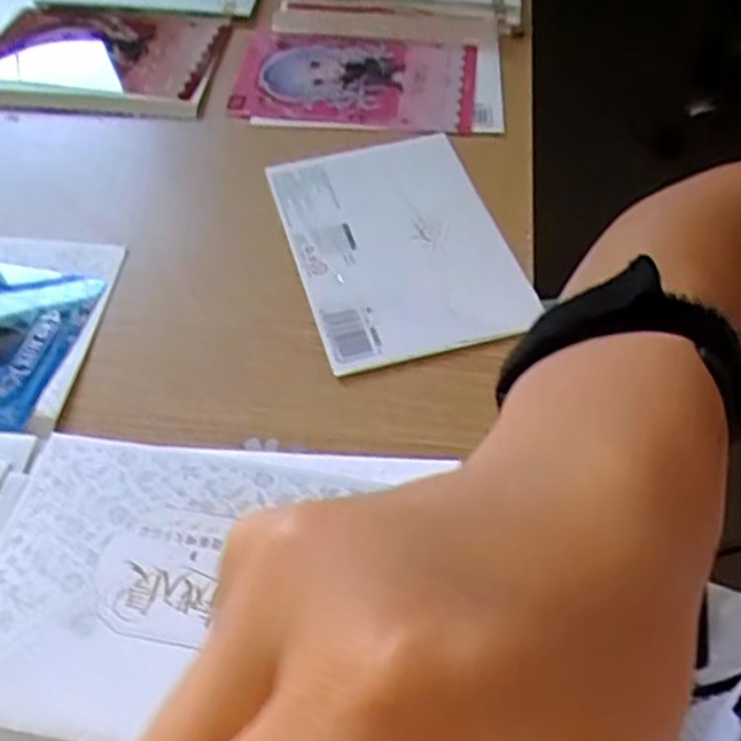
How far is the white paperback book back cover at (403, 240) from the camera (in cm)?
45.8
